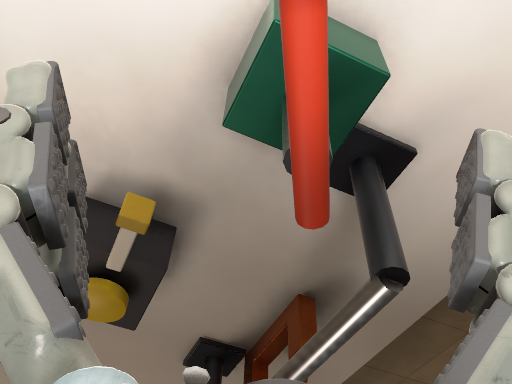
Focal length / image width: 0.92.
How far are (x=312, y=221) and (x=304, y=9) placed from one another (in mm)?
105

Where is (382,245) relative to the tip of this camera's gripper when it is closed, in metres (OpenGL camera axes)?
(0.088, -0.055, -0.201)

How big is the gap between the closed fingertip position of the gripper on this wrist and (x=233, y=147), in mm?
296

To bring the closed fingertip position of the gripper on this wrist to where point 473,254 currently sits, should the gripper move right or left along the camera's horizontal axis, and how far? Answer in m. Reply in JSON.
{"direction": "right", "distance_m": 0.042}

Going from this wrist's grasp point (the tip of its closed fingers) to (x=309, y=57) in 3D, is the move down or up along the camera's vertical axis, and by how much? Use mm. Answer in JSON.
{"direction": "up", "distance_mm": 36}

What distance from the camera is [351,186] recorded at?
1.490 ft

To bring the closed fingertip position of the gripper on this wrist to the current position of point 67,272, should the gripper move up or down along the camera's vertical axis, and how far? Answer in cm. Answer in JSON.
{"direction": "down", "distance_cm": 3.4}

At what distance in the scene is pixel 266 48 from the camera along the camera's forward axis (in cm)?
31.4

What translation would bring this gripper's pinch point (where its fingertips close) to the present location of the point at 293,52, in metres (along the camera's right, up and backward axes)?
(0.010, 0.038, -0.037)

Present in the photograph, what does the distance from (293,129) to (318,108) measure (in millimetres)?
16

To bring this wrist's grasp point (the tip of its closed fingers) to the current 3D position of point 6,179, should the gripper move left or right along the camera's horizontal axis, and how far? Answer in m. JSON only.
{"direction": "left", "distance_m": 0.053}

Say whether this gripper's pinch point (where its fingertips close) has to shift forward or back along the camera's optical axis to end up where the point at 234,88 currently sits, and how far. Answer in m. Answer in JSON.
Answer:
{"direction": "forward", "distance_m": 0.215}

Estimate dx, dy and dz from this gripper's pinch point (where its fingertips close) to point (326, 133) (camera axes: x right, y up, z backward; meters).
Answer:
(0.027, 0.010, -0.063)

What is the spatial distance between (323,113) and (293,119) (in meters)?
0.013

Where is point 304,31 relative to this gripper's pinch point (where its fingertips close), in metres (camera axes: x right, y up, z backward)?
(0.014, 0.044, -0.030)

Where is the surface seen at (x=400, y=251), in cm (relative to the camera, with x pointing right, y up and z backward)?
(10.5, -4.3, -34.5)

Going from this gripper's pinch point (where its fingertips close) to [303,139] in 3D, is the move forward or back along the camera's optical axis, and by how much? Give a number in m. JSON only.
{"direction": "forward", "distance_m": 0.061}

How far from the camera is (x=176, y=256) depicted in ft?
1.770

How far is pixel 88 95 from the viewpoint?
409 millimetres

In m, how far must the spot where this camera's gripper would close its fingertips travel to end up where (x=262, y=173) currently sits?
0.313
